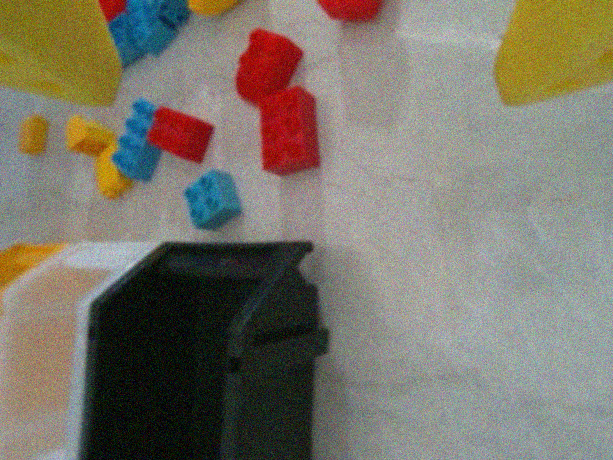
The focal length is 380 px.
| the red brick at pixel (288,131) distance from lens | 9 inches |
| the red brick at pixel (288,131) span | 2 inches |
